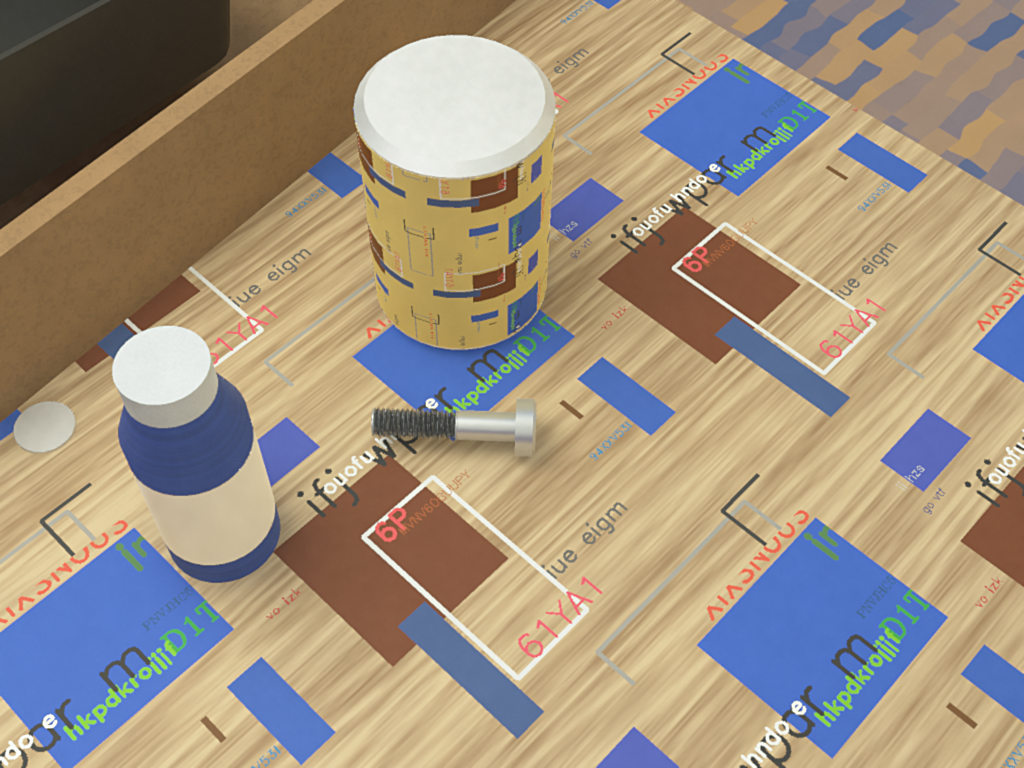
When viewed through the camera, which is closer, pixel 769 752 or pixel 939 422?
pixel 769 752

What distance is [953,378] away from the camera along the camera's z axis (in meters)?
0.53

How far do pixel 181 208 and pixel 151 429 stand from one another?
0.16 m

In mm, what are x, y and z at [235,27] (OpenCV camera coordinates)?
(-140, -180, 642)

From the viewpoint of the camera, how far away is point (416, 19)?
597mm

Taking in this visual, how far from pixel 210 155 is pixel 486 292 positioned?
13.3 cm

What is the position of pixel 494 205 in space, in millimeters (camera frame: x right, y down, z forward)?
(-6, -65, 460)

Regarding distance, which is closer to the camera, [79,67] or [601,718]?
[601,718]

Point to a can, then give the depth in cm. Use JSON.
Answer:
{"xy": [457, 188], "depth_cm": 44.8}

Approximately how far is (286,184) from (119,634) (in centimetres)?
22.3

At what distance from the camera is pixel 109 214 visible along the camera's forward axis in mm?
497

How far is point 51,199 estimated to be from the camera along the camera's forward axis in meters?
0.48

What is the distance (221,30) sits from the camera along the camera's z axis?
1.910 ft

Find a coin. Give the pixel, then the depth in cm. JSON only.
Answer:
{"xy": [44, 427], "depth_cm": 50.6}

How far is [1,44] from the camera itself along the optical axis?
568 mm

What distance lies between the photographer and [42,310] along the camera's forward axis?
495 mm

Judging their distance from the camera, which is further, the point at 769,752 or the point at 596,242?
the point at 596,242

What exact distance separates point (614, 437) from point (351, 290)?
13.3 cm

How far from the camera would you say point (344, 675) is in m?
0.45
